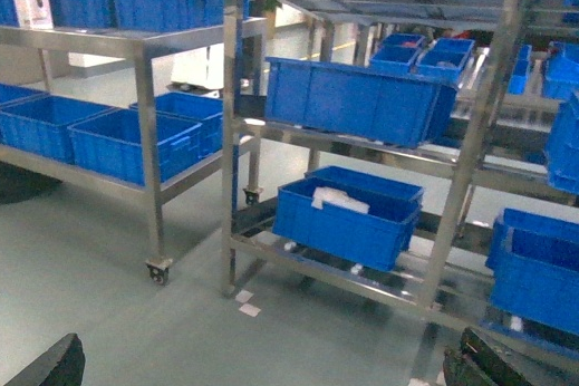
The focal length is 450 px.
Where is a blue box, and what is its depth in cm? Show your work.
Position in the image: (372, 240)
Edge pixels: (279, 198), (412, 232)
Size in pixels = sqrt((412 - 279)^2 + (232 - 198)^2) = 137 px
Physical size: about 43.3 cm
Distance = focal length * physical size / size in pixels = 450 * 43.3 / 137 = 142.2 cm
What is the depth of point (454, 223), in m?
1.098
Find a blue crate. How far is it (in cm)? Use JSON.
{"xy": [106, 142], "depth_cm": 163.4}
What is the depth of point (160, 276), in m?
1.744
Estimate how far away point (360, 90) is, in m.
1.163
